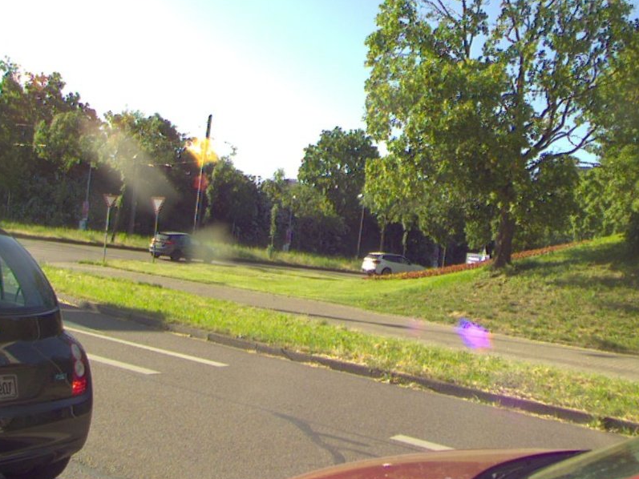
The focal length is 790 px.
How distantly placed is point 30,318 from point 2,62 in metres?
78.3

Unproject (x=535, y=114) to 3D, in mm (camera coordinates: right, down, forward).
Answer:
(5485, -3051, 20326)

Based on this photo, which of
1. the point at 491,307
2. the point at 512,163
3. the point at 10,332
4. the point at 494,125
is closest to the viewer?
the point at 10,332

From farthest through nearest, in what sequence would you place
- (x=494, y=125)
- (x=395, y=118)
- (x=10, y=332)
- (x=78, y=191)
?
(x=78, y=191) → (x=395, y=118) → (x=494, y=125) → (x=10, y=332)

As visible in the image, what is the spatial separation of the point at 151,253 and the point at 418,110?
24.1 m

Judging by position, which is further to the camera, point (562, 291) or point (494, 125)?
point (494, 125)

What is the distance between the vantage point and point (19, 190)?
71.8m

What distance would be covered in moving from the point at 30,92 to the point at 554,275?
6299 cm

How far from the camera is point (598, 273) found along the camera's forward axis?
22.0 meters

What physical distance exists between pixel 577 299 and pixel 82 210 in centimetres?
6264

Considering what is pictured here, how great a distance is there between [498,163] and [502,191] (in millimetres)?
2432

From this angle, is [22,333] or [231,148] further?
[231,148]

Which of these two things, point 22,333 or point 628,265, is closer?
point 22,333

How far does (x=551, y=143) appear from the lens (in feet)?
82.7

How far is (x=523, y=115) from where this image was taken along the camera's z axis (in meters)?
19.6

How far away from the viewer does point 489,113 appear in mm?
21692

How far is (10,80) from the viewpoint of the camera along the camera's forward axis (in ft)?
244

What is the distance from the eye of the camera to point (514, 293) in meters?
22.0

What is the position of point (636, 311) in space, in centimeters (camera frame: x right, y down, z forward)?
(743, 165, 1864)

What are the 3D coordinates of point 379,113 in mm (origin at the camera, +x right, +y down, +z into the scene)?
(1707, -3460, 22657)

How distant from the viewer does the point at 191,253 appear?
4201 cm

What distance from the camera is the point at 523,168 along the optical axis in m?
20.5

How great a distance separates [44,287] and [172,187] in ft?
240
